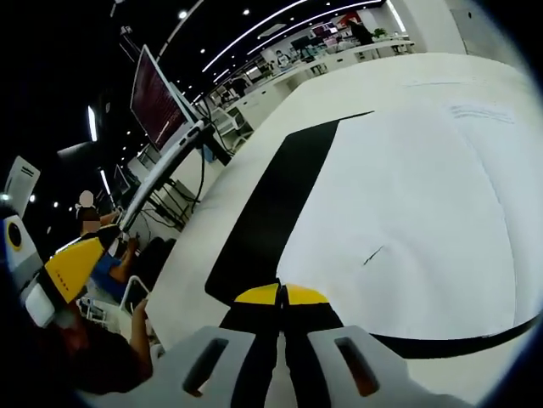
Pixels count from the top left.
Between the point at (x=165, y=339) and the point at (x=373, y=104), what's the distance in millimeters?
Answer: About 513 mm
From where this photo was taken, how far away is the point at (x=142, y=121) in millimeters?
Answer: About 410 mm
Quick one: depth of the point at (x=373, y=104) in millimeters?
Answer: About 255 mm
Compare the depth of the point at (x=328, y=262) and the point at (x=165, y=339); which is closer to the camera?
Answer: The point at (x=328, y=262)
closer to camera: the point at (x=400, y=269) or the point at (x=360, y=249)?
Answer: The point at (x=400, y=269)
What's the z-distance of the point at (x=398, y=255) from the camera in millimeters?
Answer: About 98 mm
